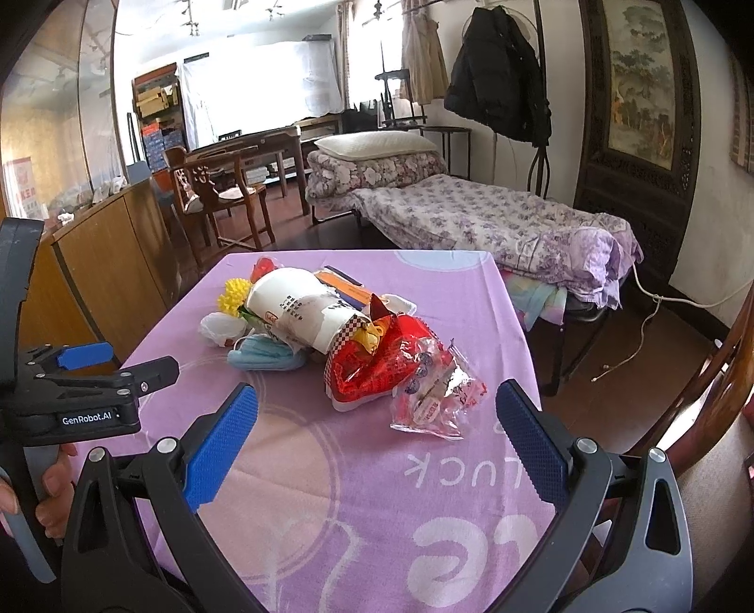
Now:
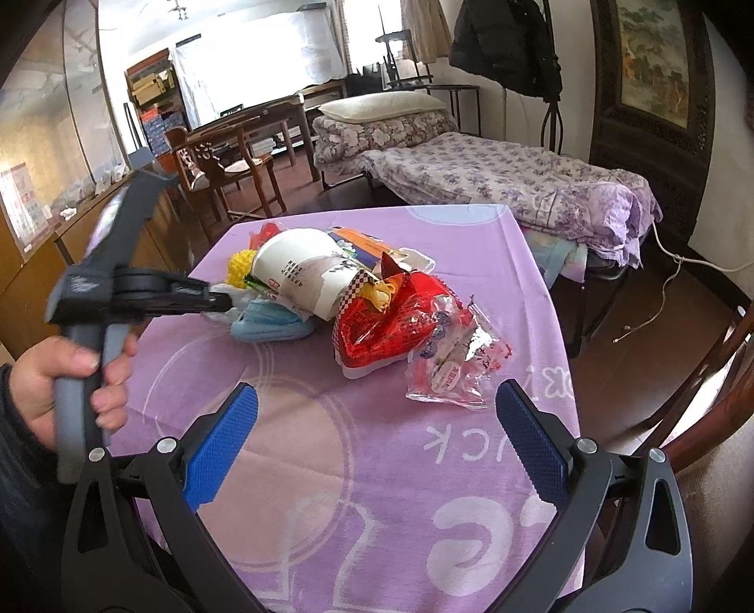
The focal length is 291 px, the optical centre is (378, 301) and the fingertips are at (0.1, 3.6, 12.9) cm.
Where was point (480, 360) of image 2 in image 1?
[458, 396]
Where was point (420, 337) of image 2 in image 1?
[404, 375]
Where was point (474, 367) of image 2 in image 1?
[452, 402]
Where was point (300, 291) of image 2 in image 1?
[300, 324]
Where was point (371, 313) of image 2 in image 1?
[361, 355]
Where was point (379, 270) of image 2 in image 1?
[368, 312]
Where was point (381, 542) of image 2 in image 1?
[365, 557]
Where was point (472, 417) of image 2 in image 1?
[449, 447]
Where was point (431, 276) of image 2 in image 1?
[416, 319]
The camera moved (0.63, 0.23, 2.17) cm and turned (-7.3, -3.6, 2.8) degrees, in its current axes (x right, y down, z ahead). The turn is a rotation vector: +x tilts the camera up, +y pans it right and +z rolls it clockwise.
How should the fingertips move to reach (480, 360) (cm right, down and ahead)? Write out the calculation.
Match in image 1: (458, 396)
Lens distortion: small
Without the rotation = (458, 396) rotated by (7.3, 3.6, -2.8) degrees = (479, 353)
Shift in y = 353 - 360 = -7 px, too small to triangulate
Estimated depth ≈ 16.8 cm
Right of the camera ≈ 6.3 cm
Down from the camera ≈ 3.6 cm
From the fingertips = (right, down, depth) - fingertips = (6.3, 3.6, 16.8) - (0.1, 3.6, 12.9) = (6.2, 0.0, 3.9) cm
Would the fingertips close on that exact spot? no
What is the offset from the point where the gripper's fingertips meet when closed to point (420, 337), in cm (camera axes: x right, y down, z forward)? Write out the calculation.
Match in image 1: (404, 375)
Lens distortion: small
Without the rotation = (404, 375) rotated by (7.3, 3.6, -2.8) degrees = (424, 335)
Shift in x = 424 - 420 = 4 px, too small to triangulate
Estimated depth ≈ 19.3 cm
Right of the camera = (x - centre x) · depth / focal length = (420 - 378) · 19.3 / 291 = 2.8 cm
Down from the camera = (y - centre y) · depth / focal length = (337 - 301) · 19.3 / 291 = 2.4 cm
From the fingertips = (right, down, depth) - fingertips = (2.8, 2.4, 19.3) - (0.1, 3.6, 12.9) = (2.7, -1.2, 6.4) cm
Would the fingertips close on that exact spot? no
